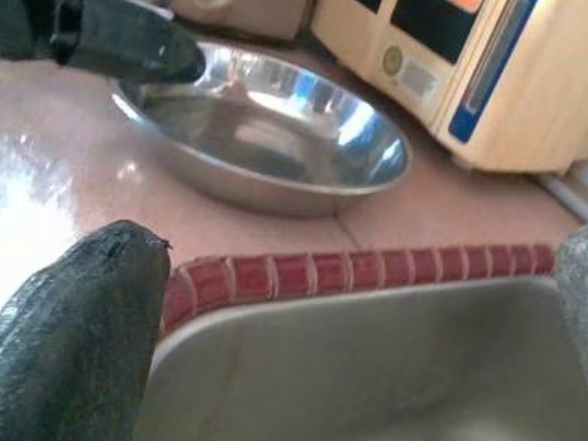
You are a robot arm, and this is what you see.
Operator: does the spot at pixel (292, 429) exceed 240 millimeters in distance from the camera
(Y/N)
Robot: Y
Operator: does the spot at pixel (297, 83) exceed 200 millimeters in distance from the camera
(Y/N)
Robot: Y
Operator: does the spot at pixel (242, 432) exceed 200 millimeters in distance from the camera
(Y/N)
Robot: Y
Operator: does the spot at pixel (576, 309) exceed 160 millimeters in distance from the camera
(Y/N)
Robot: N
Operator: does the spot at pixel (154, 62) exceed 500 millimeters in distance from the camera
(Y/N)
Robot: N
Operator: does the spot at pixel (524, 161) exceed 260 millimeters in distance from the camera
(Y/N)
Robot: Y
